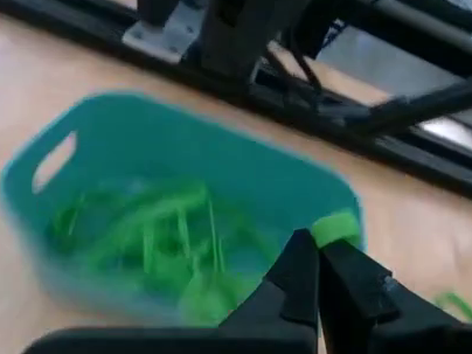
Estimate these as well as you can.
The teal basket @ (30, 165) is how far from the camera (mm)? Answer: 166 mm
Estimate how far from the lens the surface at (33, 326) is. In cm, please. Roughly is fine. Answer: 17 cm
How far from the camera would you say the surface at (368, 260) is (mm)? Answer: 81 mm
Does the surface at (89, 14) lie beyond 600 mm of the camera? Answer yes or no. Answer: No
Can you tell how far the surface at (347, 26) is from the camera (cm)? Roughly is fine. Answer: 60 cm
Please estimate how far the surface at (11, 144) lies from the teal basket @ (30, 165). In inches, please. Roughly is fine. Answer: 4 in
